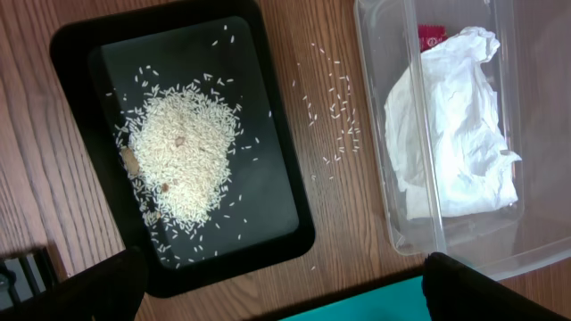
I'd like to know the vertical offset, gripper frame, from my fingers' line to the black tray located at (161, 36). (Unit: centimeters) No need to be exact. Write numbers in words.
up six centimetres
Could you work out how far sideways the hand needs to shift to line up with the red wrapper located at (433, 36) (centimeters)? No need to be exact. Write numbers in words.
right fifteen centimetres
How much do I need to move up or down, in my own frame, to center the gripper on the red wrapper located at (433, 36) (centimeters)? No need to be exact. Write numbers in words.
up six centimetres
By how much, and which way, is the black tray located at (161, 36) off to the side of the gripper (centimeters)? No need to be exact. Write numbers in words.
left thirteen centimetres
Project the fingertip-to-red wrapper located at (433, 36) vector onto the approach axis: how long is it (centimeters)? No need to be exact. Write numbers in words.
twenty-five centimetres
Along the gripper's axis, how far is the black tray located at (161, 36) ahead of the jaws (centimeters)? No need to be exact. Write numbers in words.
twenty-five centimetres
